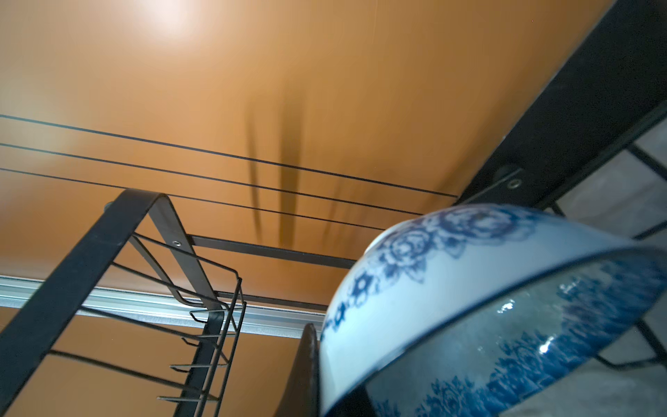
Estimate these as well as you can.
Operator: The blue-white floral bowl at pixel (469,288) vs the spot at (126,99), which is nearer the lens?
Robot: The blue-white floral bowl at pixel (469,288).
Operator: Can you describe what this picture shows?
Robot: A tilted bowl is seen close up beside a black metal rack, with a glossy orange surface behind them.
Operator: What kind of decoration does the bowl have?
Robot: The bowl is decorated with blue flowers on a white background.
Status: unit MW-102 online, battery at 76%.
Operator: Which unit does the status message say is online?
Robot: The unit online is MW-102.
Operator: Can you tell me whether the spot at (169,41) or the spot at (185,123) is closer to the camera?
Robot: The spot at (169,41).
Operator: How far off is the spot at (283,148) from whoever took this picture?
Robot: 22.4 centimetres.
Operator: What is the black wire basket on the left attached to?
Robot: The wire basket is attached to a black metal frame.
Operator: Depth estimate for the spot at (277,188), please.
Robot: 26.1 centimetres.
